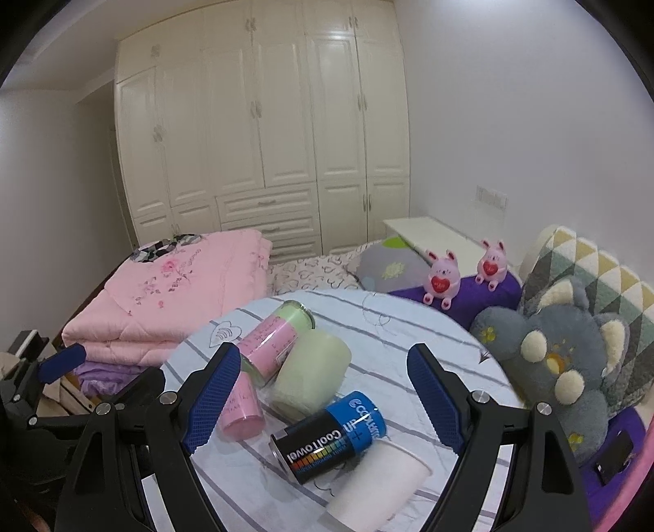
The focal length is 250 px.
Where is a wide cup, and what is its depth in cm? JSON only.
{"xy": [313, 379], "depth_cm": 27.0}
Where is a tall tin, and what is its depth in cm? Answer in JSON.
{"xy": [272, 342], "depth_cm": 32.5}
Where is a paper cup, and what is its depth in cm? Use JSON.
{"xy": [376, 479], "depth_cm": 15.8}
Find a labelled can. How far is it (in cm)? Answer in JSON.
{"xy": [327, 436], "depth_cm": 20.3}
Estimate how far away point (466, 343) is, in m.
0.36
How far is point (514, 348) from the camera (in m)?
0.57
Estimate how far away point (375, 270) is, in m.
1.22
